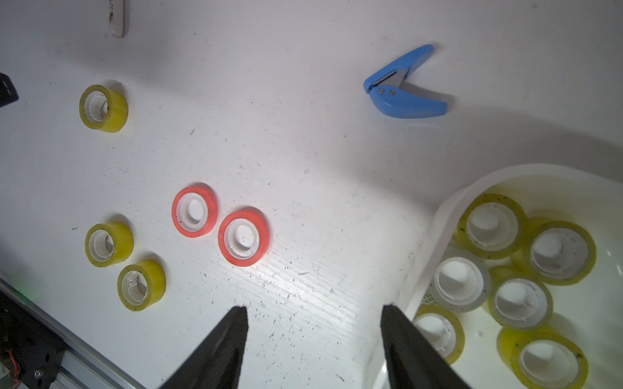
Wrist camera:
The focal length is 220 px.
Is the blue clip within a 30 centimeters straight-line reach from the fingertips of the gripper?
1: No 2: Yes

2

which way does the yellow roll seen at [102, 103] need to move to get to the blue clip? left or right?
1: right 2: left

1

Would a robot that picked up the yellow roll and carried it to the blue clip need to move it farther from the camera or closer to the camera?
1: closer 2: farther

1

